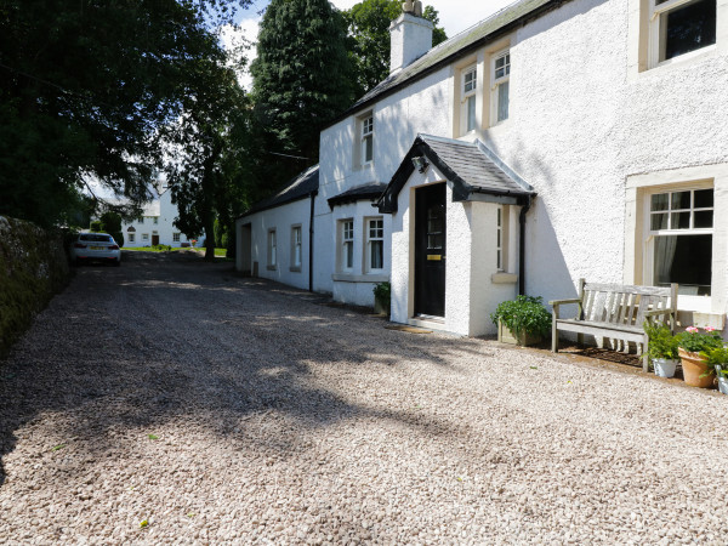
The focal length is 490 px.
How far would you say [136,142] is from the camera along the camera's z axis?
653 inches

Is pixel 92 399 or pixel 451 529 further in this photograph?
pixel 92 399

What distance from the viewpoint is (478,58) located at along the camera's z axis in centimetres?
979

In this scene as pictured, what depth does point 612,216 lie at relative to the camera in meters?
7.33

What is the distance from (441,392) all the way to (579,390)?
1560mm

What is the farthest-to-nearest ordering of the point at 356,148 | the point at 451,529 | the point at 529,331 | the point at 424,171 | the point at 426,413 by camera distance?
the point at 356,148
the point at 424,171
the point at 529,331
the point at 426,413
the point at 451,529

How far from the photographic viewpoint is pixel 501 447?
367 centimetres

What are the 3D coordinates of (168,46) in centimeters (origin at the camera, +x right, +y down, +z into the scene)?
(-539, -623, 1345)

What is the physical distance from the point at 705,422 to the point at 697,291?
2909 millimetres

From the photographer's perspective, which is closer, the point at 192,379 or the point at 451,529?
the point at 451,529

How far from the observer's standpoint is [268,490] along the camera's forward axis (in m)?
2.96

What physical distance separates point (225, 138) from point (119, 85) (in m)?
10.1

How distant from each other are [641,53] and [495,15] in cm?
546

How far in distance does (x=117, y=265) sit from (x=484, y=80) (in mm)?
19954

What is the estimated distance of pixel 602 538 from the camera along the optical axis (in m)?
2.56

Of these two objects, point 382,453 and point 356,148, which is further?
point 356,148

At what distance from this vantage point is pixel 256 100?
26078mm

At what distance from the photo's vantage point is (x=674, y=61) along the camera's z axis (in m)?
6.69

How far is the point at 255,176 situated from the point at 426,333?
19109mm

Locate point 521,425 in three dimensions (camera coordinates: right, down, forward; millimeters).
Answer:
(1330, 1289, 4137)

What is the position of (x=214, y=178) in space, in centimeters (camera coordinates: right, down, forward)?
(-716, -449, 2334)

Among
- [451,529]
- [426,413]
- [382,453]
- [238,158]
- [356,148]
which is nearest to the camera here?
[451,529]

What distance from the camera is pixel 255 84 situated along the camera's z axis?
26.3 meters
